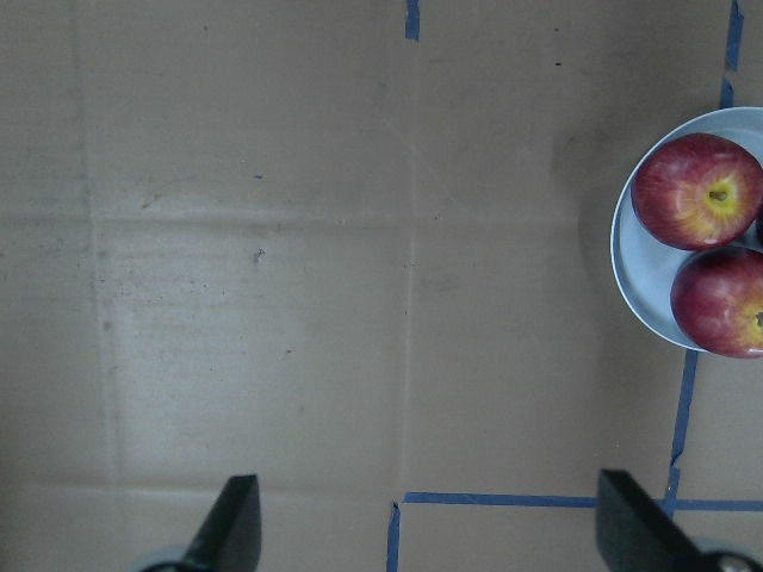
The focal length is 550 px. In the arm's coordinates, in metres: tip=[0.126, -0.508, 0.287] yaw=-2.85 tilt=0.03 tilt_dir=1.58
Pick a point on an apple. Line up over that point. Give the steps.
Apple: pixel (698, 187)
Spot straight below the gripper: (404, 312)
Gap right in the image ≈ 0.189 m
Gap up in the image ≈ 0.091 m
Image right, in the arm's axes = (cos(yaw), sin(yaw)) = (cos(-2.85), sin(-2.85)) = (-0.958, -0.287)
Image up, in the arm's axes = (-sin(yaw), cos(yaw)) = (0.287, -0.958)
Move = gap right × image right + gap up × image up = 0.189 × (-0.958, -0.287) + 0.091 × (0.287, -0.958) = (-0.155, -0.141) m
New position = tip + move = (0.126, -0.508) + (-0.155, -0.141) = (-0.029, -0.649) m
Distance to move = √((-0.155)² + (-0.141)²) = 0.210 m
Already lined up (within 0.02 m)? 0.210 ≥ 0.02, so no
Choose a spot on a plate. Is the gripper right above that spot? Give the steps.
Plate: pixel (645, 265)
Spot straight below the gripper: (404, 312)
Gap right in the image ≈ 0.187 m
Gap up in the image ≈ 0.036 m
Image right, in the arm's axes = (cos(yaw), sin(yaw)) = (cos(-2.85), sin(-2.85)) = (-0.958, -0.287)
Image up, in the arm's axes = (-sin(yaw), cos(yaw)) = (0.287, -0.958)
Move = gap right × image right + gap up × image up = 0.187 × (-0.958, -0.287) + 0.036 × (0.287, -0.958) = (-0.169, -0.088) m
New position = tip + move = (0.126, -0.508) + (-0.169, -0.088) = (-0.043, -0.596) m
Distance to move = √((-0.169)² + (-0.088)²) = 0.191 m
Lined up (within 0.02 m)? 0.191 ≥ 0.02, so no
